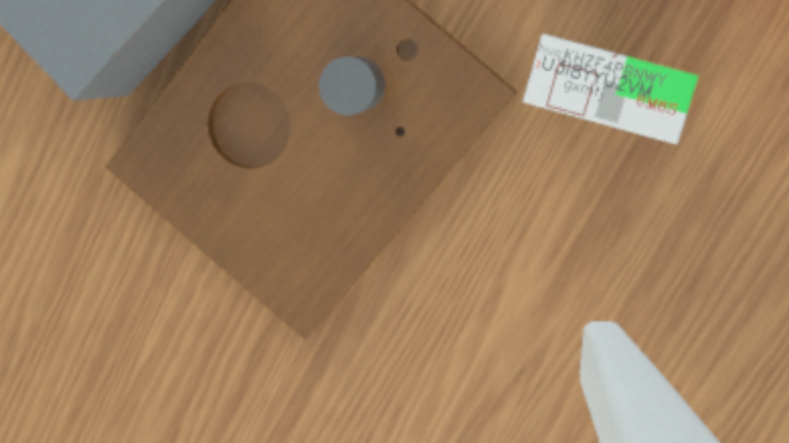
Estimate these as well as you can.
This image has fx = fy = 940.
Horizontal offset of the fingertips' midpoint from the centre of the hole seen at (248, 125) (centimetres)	11.1
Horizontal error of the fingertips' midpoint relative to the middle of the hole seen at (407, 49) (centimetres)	5.4
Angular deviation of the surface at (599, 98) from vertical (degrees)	90
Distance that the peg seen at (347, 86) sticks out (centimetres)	2.3
